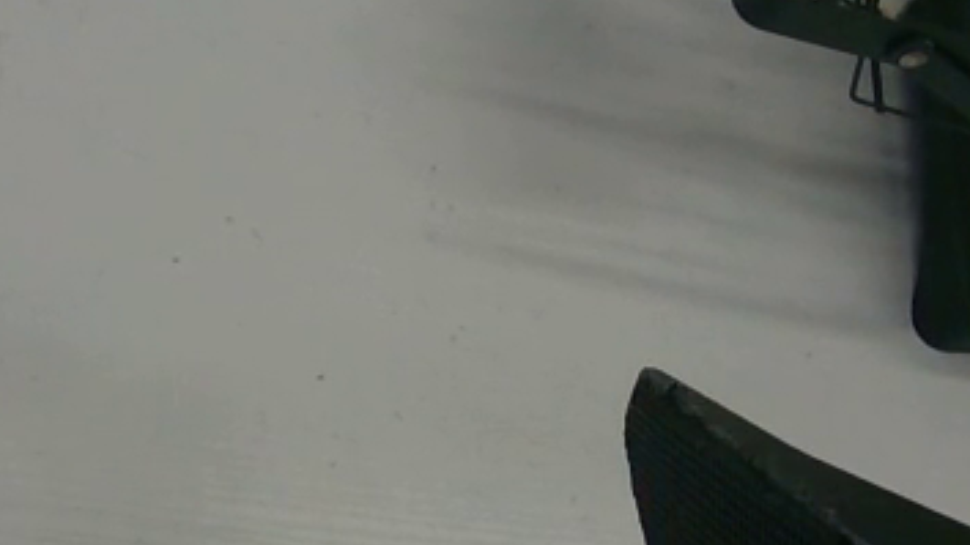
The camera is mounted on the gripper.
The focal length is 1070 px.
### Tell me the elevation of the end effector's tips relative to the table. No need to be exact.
About 24 centimetres.

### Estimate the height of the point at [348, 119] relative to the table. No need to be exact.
About 0 centimetres.

